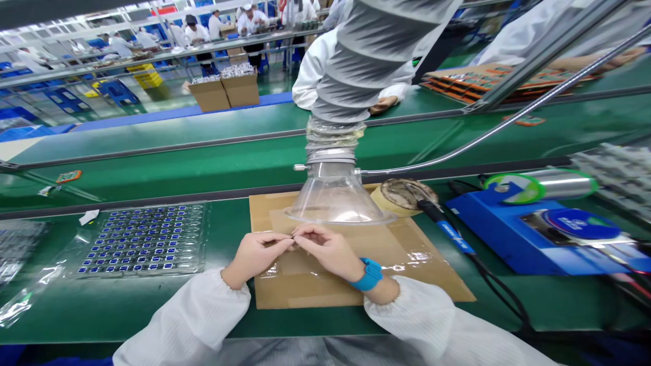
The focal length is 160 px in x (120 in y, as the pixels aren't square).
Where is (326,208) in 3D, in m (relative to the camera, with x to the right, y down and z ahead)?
(-0.001, 0.055, 0.295)

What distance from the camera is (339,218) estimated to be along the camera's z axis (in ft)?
0.954

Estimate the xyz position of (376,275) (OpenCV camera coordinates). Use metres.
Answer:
(0.070, 0.189, 0.304)

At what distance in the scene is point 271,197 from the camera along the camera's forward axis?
0.431 metres

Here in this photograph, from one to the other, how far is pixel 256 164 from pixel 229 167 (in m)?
0.098

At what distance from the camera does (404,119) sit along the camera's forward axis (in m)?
0.781

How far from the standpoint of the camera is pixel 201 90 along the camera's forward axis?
1669mm

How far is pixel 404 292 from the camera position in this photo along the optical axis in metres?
0.304

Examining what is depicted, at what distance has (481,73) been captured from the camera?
1.014 metres

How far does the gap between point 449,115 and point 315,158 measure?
787 mm

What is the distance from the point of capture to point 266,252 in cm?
27.4

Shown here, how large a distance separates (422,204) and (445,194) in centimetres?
15.9

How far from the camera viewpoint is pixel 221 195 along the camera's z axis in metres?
0.394

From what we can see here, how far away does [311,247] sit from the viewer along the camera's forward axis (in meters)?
0.290

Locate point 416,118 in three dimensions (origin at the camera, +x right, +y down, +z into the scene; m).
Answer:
(0.306, -0.318, 0.810)
